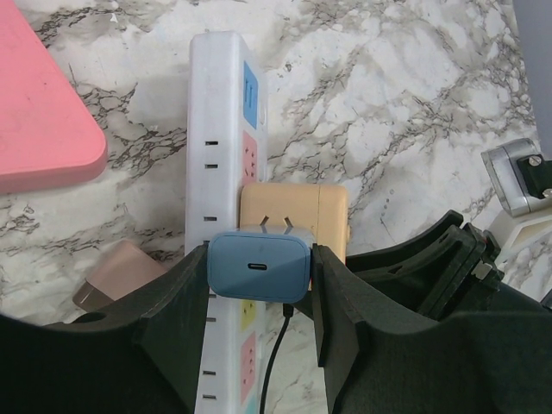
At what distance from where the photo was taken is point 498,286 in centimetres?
17.5

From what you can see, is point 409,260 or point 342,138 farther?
point 342,138

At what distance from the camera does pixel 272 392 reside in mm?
279

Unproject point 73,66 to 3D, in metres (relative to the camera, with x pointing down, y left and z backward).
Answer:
(-0.091, 0.130, -0.211)

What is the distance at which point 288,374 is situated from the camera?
11.32 inches

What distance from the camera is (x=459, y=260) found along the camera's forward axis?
6.94 inches

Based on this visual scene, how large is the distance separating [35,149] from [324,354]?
0.159 m

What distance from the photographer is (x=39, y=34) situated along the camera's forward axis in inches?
7.99

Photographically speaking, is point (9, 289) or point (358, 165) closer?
point (9, 289)

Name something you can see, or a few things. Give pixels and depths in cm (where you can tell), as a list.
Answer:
- thin black wire (270,362)
- blue plug (257,278): 13.9 cm

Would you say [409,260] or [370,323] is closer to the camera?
[370,323]

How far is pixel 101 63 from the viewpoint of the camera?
220 mm

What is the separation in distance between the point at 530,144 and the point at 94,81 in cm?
26.7

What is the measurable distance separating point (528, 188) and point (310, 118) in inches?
7.05

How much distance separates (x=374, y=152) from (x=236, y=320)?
0.779 ft

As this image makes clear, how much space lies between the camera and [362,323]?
68 mm

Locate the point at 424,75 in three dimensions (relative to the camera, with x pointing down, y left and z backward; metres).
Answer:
(-0.161, -0.173, -0.398)

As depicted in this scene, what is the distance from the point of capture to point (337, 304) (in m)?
0.087
